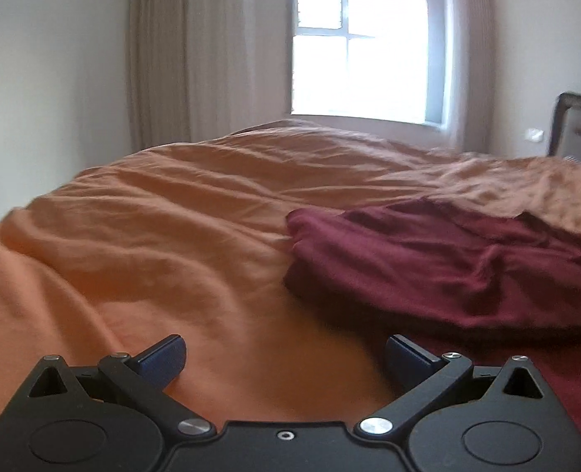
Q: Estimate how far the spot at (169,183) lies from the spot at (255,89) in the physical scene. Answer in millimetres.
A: 2348 mm
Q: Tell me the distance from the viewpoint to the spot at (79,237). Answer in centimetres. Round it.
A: 24 cm
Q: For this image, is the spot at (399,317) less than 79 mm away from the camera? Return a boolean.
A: false
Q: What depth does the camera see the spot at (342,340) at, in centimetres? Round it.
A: 16 cm
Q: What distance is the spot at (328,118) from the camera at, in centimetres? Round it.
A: 248 cm
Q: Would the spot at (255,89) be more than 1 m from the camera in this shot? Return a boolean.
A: true
